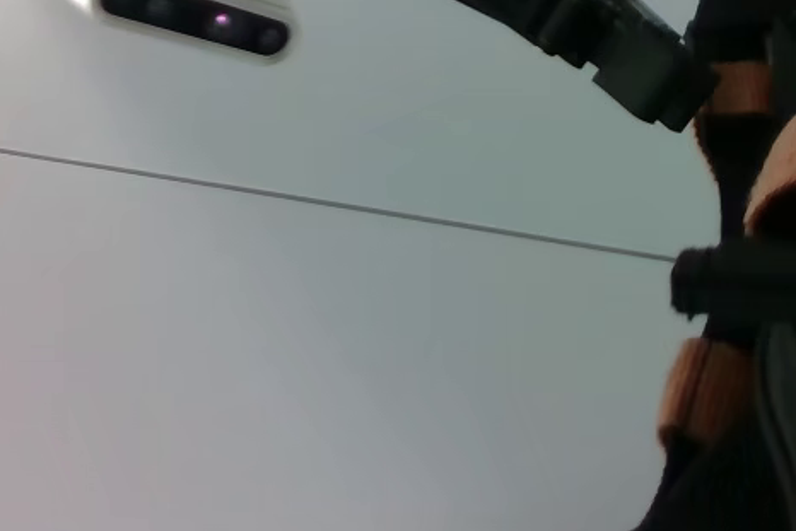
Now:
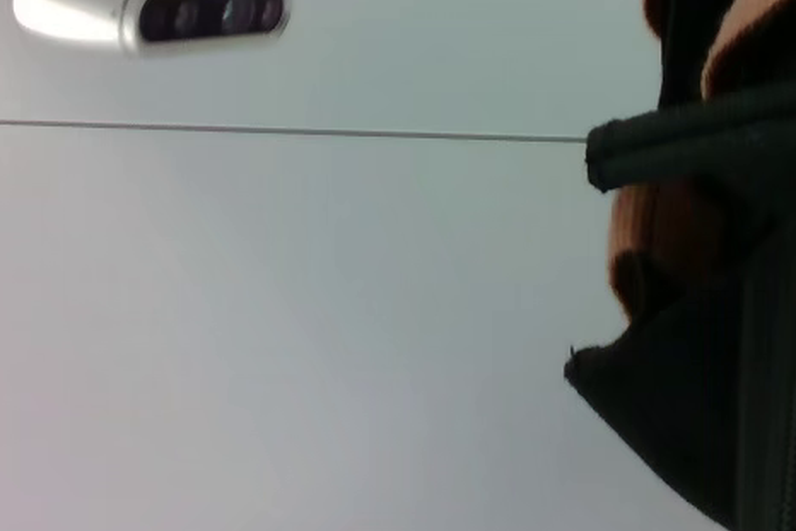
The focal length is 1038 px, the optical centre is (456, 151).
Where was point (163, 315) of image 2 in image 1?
[225, 366]
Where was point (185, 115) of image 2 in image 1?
[271, 174]
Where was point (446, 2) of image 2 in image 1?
[534, 96]
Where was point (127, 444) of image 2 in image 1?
[175, 490]
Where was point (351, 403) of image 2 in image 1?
[396, 479]
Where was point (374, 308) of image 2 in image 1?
[431, 387]
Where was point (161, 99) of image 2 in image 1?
[250, 157]
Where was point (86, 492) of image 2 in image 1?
out of view
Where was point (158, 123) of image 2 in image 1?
[244, 179]
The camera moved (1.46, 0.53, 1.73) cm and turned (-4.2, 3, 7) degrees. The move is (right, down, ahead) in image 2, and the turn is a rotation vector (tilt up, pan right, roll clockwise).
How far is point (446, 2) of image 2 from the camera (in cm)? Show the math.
In image 1: (534, 96)
Lens distortion: small
With the camera's turn undone = (534, 96) rotated by (4.2, -3, -7) degrees = (468, 14)
Disparity in x = 468 - 446 = 22 px
Pixels from centre = 468 - 456 = 12 px
Depth = (focal length × move right - pixels from centre × move ahead) / disparity = (1038 × 1.46 - 12 × 1.73) / 22 = (1515.48 - 20.76) / 22 = 1494.72 / 22 = 67.9 cm
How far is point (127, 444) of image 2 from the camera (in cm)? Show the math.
In image 1: (175, 490)
Lens distortion: small
With the camera's turn undone = (175, 490) rotated by (4.2, -3, -7) degrees = (162, 446)
Disparity in x = 162 - 127 = 35 px
Pixels from centre = 162 - 456 = -294 px
Depth = (focal length × move right - pixels from centre × move ahead) / disparity = (1038 × 1.46 - (-294) × 1.73) / 35 = (1515.48 - (-508.62)) / 35 = 2024.1 / 35 = 57.8 cm
